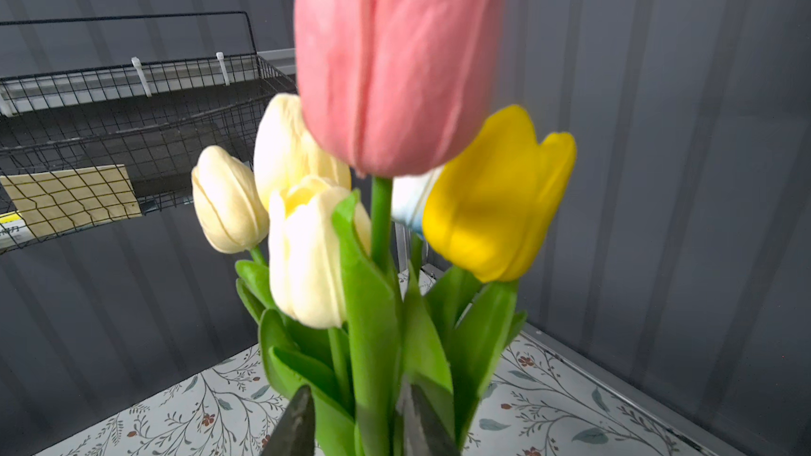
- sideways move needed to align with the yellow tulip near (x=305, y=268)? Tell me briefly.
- It comes to 17 mm left.
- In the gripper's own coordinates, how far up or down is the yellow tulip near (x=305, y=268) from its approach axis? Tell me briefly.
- Move the gripper 38 mm up.
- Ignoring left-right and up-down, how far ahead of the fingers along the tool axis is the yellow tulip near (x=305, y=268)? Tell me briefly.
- About 11 mm, forward only.
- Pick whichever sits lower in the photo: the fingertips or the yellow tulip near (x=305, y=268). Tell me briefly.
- The fingertips are lower in the photo.
